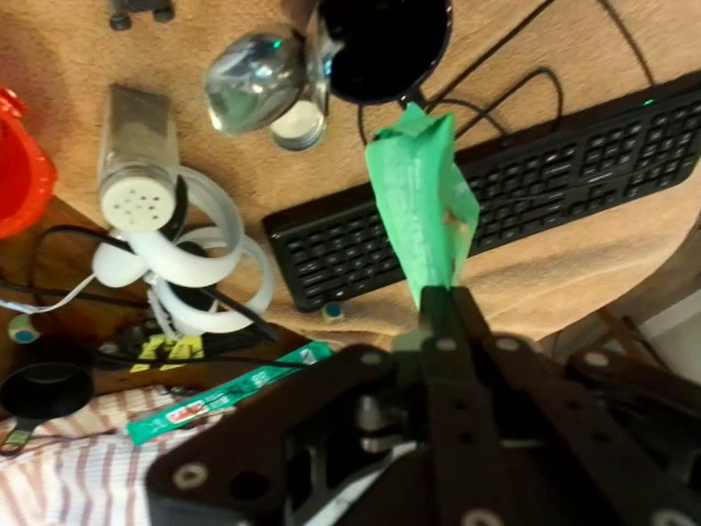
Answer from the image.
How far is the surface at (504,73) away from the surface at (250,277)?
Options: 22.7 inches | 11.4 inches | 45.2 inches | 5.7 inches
11.4 inches
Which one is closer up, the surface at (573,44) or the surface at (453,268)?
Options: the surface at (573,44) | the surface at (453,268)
the surface at (453,268)
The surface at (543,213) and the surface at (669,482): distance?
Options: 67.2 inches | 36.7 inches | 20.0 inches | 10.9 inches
20.0 inches
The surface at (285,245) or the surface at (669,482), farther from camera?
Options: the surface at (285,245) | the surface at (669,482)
the surface at (285,245)
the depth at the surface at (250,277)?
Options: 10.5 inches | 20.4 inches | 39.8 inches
20.4 inches
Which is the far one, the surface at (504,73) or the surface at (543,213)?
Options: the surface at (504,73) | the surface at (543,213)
the surface at (543,213)
